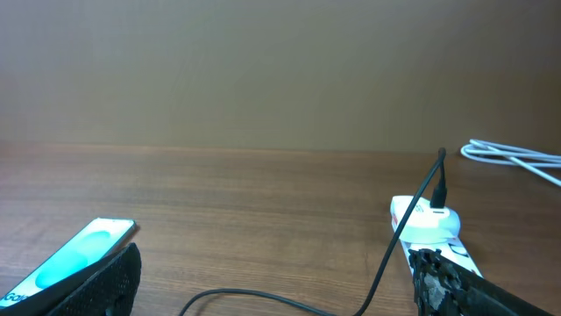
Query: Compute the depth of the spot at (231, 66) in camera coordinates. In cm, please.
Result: Somewhere near 59 centimeters.
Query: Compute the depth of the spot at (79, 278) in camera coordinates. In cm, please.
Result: Somewhere near 7 centimeters.
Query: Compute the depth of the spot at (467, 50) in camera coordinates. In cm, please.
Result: Somewhere near 53 centimeters.
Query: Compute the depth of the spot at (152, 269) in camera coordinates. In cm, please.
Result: Somewhere near 34 centimeters.
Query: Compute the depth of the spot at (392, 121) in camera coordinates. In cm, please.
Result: Somewhere near 60 centimeters.
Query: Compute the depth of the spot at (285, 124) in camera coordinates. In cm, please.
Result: Somewhere near 63 centimeters.
